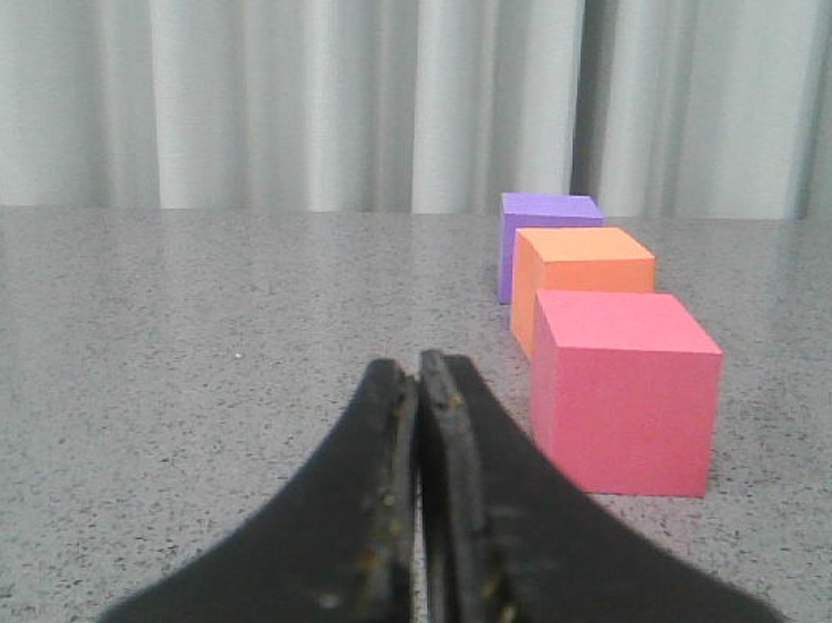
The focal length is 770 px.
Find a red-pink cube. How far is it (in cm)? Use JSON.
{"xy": [627, 366], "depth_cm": 28.4}
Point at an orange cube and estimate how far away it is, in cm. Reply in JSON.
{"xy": [557, 258], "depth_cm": 38.5}
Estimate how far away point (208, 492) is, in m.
0.293
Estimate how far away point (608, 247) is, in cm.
40.5
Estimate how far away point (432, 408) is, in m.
0.101
